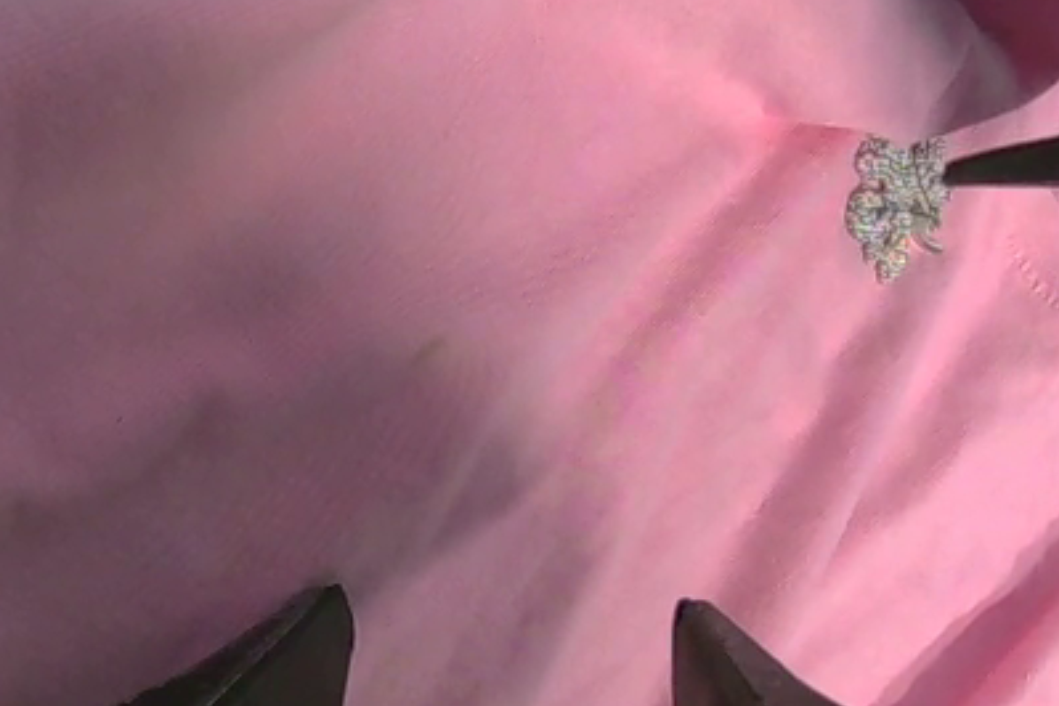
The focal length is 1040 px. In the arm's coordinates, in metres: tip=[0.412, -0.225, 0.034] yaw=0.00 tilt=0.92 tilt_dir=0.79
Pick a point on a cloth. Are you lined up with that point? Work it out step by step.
Cloth: pixel (394, 250)
Where the gripper would land if it went straight down: (429, 583)
Gap right in the image: about -0.006 m
Gap up in the image: about 0.051 m
Image right, in the arm's axes = (cos(yaw), sin(yaw)) = (cos(0.00), sin(0.00)) = (1.000, 0.000)
Image up, in the arm's axes = (-sin(yaw), cos(yaw)) = (0.000, 1.000)
Move = gap right * image right + gap up * image up = -0.006 * (1.000, 0.000) + 0.051 * (0.000, 1.000) = (-0.006, 0.051) m
Goal = tip + move = (0.412, -0.225) + (-0.006, 0.051) = (0.406, -0.174) m
Length of the move = sqrt((-0.006)^2 + 0.051^2) = 0.051 m
Lined up (within 0.02 m)? 0.051 >= 0.02, so no
